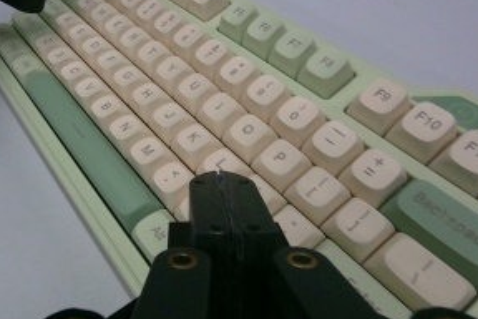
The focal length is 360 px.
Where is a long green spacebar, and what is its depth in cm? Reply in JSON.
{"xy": [130, 198], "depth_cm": 14.9}
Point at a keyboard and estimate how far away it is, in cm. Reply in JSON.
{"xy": [166, 83], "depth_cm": 18.0}
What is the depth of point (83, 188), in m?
0.162
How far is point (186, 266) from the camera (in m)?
0.066
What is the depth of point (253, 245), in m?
0.070
